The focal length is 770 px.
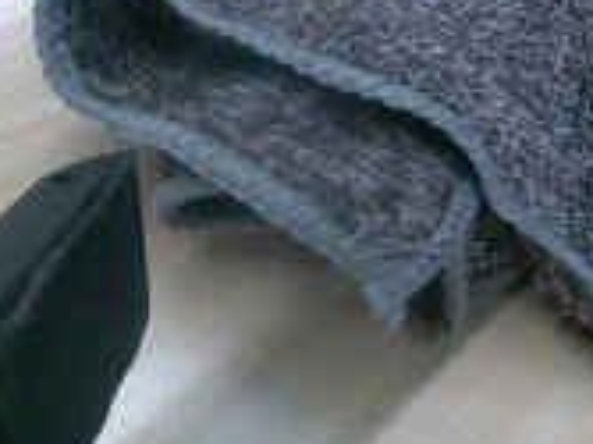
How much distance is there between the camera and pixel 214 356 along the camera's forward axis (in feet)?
0.475

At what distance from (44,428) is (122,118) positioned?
0.073 meters

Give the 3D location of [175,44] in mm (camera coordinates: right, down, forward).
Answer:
(-23, -34, 148)

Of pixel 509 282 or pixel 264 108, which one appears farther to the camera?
pixel 509 282

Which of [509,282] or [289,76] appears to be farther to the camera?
[509,282]

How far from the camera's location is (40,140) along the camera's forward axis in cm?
16.4

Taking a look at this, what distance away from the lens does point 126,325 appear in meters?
0.087

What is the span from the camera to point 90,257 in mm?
76

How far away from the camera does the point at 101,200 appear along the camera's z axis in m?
0.080

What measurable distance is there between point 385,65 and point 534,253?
4.9 centimetres

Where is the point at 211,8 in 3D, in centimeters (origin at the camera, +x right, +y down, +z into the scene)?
(-1.5, -3.8, 13.6)

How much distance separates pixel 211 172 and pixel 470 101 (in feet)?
0.144

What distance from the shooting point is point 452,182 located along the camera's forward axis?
124 millimetres

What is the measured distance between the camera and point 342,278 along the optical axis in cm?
15.5

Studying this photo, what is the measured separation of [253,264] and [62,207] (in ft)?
0.263

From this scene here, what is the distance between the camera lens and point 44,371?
6.7 centimetres

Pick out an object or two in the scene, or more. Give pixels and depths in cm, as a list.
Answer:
- cloth (513,44): 13.3 cm
